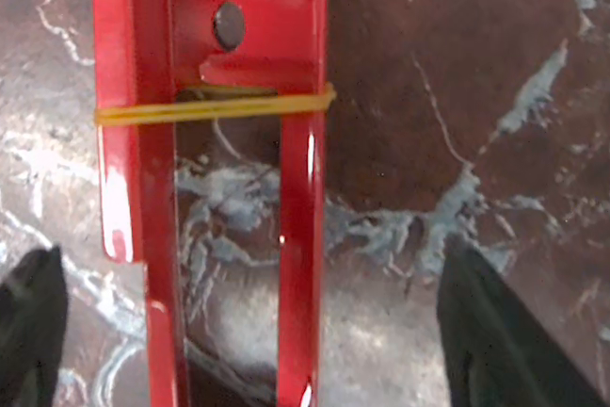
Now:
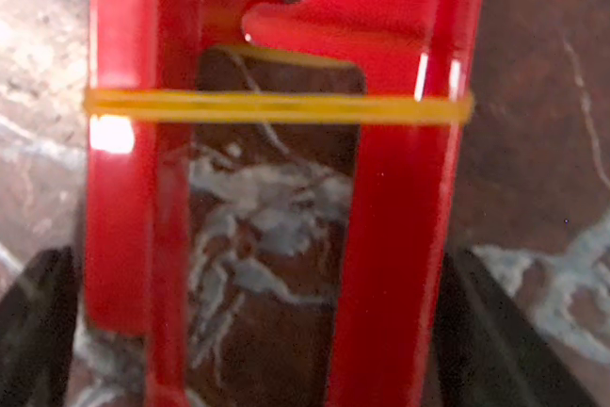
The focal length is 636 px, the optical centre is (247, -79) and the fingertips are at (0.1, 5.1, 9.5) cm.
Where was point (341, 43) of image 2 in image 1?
[262, 75]
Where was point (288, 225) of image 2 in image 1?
[244, 209]
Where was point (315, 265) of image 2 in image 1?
[267, 236]
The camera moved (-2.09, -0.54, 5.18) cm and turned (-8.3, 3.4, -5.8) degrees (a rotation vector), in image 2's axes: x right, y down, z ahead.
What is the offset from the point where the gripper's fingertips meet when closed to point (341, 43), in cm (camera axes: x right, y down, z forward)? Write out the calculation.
Match in image 1: (262, 75)
Lens distortion: small
Corrected for the turn = (262, 75) rotated by (8.3, -3.4, 5.8) degrees = (214, -21)
Disparity in x = 214 − 341 = -127 px
Pixels from centre = 214 − 247 = -33 px
Depth = (focal length × move right − pixels from centre × move ahead) / disparity = (636 × (-2.09) − (-33) × 5.18) / (-127) = (-1329.24 − (-170.94)) / (-127) = -1158.3 / (-127) = 9.1 cm
Right of the camera ≈ 1.3 cm
Down from the camera ≈ 1.6 cm
From the fingertips = (right, down, depth) − fingertips = (1.3, 1.6, 9.1) − (0.1, 5.1, 9.5) = (1.2, -3.5, -0.4) cm
Between the fingers? no
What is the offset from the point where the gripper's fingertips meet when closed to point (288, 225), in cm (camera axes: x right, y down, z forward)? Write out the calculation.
Match in image 1: (244, 209)
Lens distortion: small
Corrected for the turn = (244, 209) rotated by (8.3, -3.4, 5.8) degrees = (184, 101)
Disparity in y = 101 − 225 = -124 px
Pixels from centre = 101 − (-79) = 180 px
Depth = (focal length × move down − pixels from centre × move ahead) / disparity = (636 × (-0.54) − 180 × 5.18) / (-124) = (-343.44 − 932.4) / (-124) = -1275.84 / (-124) = 10.3 cm
Right of the camera ≈ 0.7 cm
Down from the camera ≈ 4.6 cm
From the fingertips = (right, down, depth) − fingertips = (0.7, 4.6, 10.3) − (0.1, 5.1, 9.5) = (0.6, -0.5, 0.8) cm
Between the fingers? maybe
